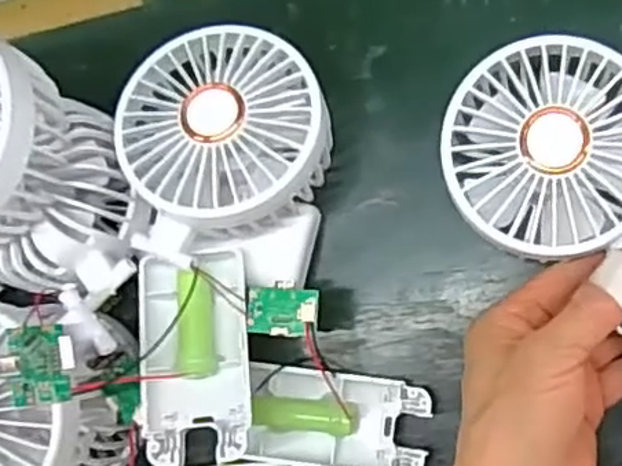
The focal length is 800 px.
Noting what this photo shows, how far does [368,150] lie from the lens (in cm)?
38.4

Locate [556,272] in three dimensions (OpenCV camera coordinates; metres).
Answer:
(0.103, 0.017, 0.323)

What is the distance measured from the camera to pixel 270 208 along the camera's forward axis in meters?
0.344

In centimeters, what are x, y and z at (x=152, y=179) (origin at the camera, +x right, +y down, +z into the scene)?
(-6.3, -2.1, 34.8)

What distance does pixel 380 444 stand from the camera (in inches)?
14.25

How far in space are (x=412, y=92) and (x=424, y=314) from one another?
4.07 inches

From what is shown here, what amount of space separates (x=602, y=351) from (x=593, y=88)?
0.109 metres

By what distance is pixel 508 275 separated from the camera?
35.7 centimetres

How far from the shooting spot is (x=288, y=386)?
0.380 metres

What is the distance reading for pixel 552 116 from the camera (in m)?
0.305

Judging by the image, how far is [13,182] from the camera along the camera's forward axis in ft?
1.080

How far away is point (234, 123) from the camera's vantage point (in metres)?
0.346

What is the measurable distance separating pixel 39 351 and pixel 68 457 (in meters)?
0.048

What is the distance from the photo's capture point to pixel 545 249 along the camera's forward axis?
0.300 m

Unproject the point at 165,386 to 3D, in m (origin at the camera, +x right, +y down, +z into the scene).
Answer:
(-0.060, 0.067, 0.350)

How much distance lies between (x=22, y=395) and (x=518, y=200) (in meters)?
0.199
